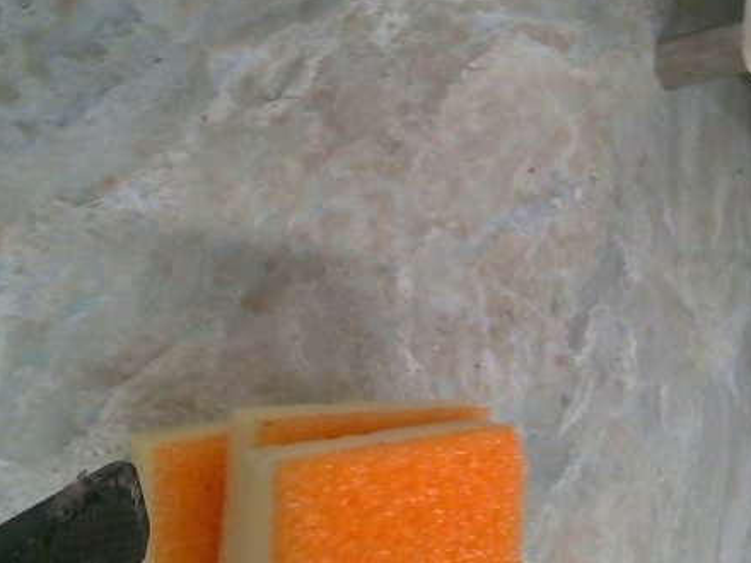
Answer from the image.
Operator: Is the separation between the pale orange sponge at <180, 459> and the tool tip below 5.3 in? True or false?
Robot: true
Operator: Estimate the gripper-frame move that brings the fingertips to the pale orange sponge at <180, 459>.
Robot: 2.7 in to the left, 1.6 in down, 2.0 in forward
